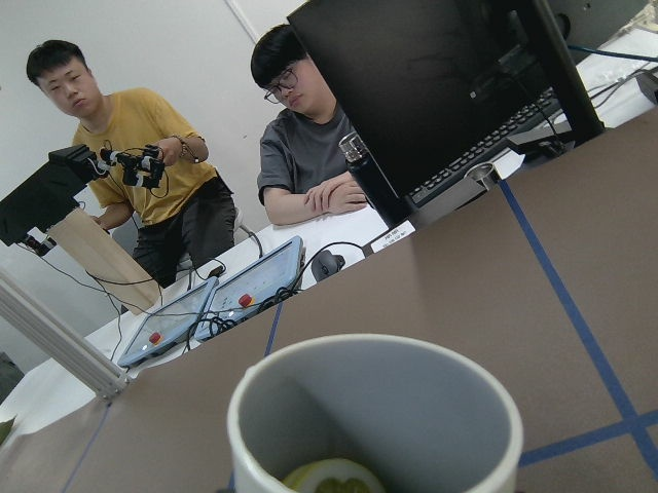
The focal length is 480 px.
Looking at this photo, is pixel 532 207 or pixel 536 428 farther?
pixel 532 207

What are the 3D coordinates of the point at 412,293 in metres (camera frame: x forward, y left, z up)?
(0.604, -0.105, -0.061)

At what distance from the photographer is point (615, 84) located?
2.904 ft

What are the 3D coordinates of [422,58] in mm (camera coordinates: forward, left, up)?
(679, -131, 267)

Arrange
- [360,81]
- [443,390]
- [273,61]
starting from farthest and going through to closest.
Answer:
1. [273,61]
2. [360,81]
3. [443,390]

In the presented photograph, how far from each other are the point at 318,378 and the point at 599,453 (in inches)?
10.46

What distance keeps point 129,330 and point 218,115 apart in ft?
4.639

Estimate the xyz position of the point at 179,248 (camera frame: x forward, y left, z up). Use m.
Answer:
(1.984, 0.630, -0.013)

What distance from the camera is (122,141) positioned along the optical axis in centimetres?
196.8

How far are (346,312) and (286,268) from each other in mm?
452

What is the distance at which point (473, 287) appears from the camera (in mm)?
542

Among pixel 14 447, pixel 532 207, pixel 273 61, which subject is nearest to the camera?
pixel 532 207

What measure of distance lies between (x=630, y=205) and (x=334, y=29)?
42.1 cm

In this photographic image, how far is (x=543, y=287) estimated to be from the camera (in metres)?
0.479

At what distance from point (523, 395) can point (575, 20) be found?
61.5 cm

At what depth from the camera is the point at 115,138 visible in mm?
1970

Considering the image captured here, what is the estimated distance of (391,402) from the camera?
0.564 feet

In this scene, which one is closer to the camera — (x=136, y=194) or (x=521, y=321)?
(x=521, y=321)

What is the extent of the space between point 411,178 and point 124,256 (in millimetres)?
1199

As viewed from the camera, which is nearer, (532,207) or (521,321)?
(521,321)

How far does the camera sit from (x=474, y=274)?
558mm

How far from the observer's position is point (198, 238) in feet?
5.835

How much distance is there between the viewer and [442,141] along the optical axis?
736 millimetres
